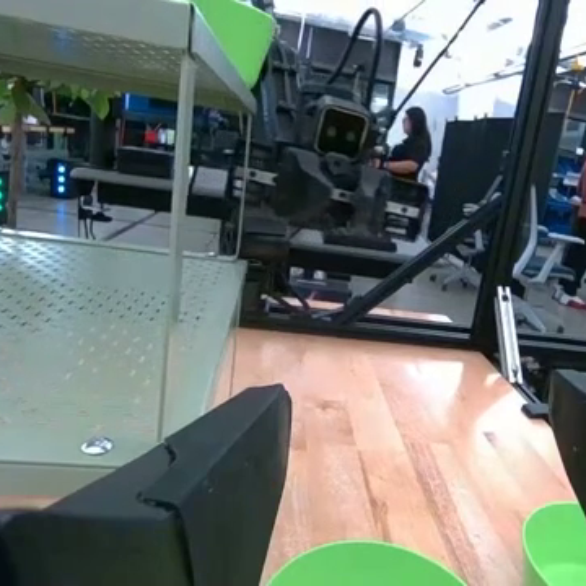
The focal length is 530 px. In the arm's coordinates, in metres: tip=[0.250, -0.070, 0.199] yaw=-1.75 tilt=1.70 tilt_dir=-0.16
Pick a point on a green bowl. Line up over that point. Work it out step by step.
Green bowl: at (564, 552)
Spot straight below the gripper: below the image
Error right in the image ≈ 0.164 m
Error up in the image ≈ 0.220 m
Image right, in the arm's axes = (cos(yaw), sin(yaw)) = (cos(-1.75), sin(-1.75)) = (-0.178, -0.984)
Image up, in the arm's axes = (-sin(yaw), cos(yaw)) = (0.984, -0.178)
Move = error right × image right + error up × image up = 0.164 × (-0.178, -0.984) + 0.220 × (0.984, -0.178) = (0.187, -0.201) m
Goal = tip + move = (0.250, -0.070) + (0.187, -0.201) = (0.437, -0.271) m
Distance to move = √(0.187² + (-0.201)²) = 0.275 m
Lined up already (within 0.02 m)? 0.275 ≥ 0.02, so no
